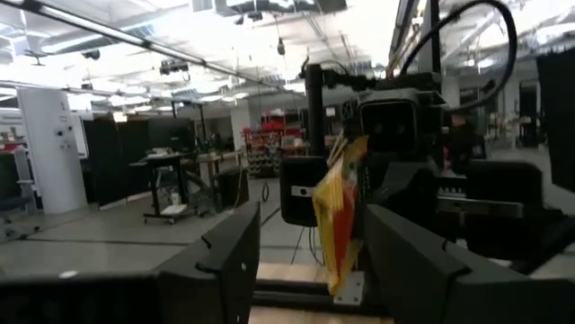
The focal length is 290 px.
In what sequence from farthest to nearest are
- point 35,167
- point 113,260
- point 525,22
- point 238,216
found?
point 35,167
point 525,22
point 113,260
point 238,216

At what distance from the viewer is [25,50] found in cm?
401.7

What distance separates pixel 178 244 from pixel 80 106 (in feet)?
11.750

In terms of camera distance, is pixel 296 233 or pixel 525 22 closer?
pixel 296 233

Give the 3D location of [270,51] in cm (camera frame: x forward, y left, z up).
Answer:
(492.2, 32.5, 190.6)

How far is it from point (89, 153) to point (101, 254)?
7.133 feet

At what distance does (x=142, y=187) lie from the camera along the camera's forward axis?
15.928ft

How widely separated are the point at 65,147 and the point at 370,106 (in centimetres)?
577.0

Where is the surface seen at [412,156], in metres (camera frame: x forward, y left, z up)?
(0.234, -0.099, 0.007)

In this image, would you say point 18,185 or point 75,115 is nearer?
point 18,185

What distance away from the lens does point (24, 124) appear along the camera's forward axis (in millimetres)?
4330

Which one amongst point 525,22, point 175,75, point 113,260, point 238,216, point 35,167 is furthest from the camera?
point 175,75

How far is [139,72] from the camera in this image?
5.124m

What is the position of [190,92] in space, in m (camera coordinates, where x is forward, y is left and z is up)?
(5.310, 1.830, 1.318)

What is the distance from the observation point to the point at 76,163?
4758 millimetres

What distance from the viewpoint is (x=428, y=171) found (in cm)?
20.7

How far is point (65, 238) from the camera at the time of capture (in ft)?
11.555

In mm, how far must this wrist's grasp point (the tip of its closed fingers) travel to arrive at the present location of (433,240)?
44

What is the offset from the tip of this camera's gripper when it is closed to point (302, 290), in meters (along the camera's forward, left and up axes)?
(0.485, -0.015, -0.238)

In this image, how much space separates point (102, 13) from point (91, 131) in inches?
72.16

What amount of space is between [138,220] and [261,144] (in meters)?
2.297

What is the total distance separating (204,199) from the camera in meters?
4.054

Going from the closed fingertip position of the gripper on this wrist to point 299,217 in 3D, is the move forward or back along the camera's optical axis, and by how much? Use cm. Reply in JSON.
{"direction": "forward", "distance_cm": 15.4}

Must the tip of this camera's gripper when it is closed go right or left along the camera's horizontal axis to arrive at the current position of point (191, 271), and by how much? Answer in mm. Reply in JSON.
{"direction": "left", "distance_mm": 30}

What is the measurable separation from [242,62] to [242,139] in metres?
1.349

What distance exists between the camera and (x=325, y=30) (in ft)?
15.127

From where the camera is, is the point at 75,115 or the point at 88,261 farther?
the point at 75,115
